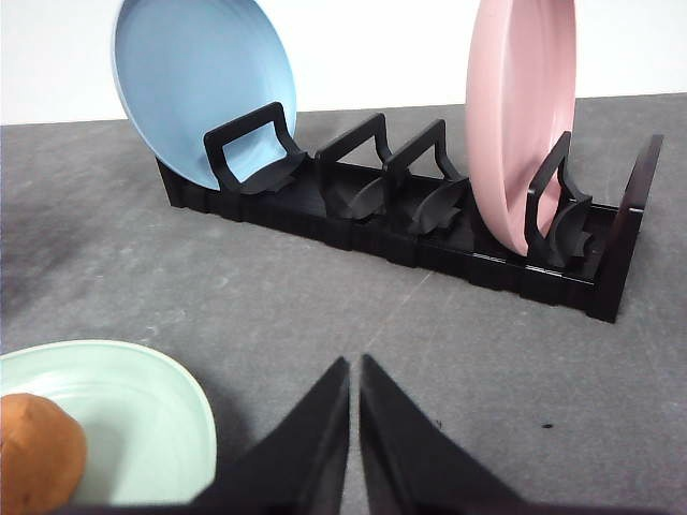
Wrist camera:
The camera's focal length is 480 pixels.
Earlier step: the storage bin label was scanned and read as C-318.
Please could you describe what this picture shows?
A black rack holding a blue plate and a pink plate stands on a dark grey surface, with a pale green plate and a rounded orange-brown object in the near left corner and dark gripper fingers at the bottom.
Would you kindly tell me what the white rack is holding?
The rack is actually black, and it is holding a blue plate and a pink plate.
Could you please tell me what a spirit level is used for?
A spirit level is used to check whether a surface is perfectly horizontal or vertical.
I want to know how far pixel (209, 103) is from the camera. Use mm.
From the viewpoint of this photo, pixel (209, 103) is 467 mm away.
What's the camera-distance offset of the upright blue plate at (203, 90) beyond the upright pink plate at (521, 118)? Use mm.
The camera's distance to the upright blue plate at (203, 90) is greater than its distance to the upright pink plate at (521, 118) by 104 mm.
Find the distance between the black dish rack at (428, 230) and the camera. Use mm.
The black dish rack at (428, 230) has a depth from the camera of 373 mm.
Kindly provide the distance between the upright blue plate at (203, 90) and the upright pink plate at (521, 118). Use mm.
distance from the upright blue plate at (203, 90) to the upright pink plate at (521, 118) is roughly 290 mm
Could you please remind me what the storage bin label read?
The storage bin label read C-318.
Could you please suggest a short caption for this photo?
Pastel plates and a rack
